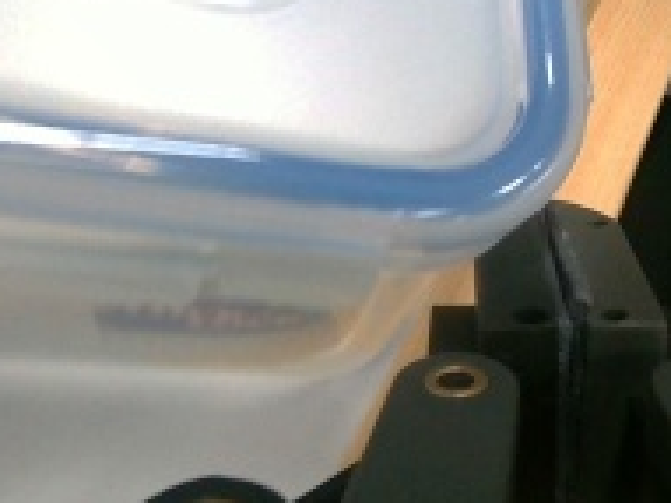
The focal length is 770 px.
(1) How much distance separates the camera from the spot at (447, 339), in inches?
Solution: 3.7 in
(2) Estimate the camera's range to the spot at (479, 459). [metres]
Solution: 0.064 m
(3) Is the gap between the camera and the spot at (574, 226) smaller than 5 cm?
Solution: no
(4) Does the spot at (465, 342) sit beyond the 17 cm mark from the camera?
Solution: no
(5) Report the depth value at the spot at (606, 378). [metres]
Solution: 0.080 m
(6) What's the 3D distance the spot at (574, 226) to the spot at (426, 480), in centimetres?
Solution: 5.7 cm
